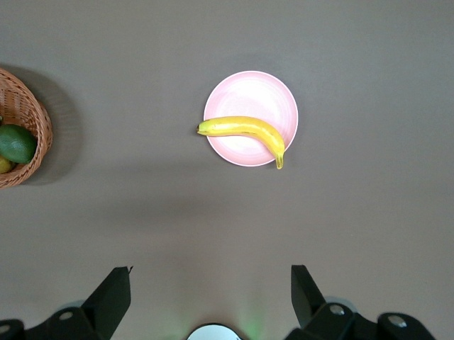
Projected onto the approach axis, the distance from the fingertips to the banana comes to 406 mm.
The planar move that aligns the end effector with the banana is 26 mm to the right and 105 mm up.
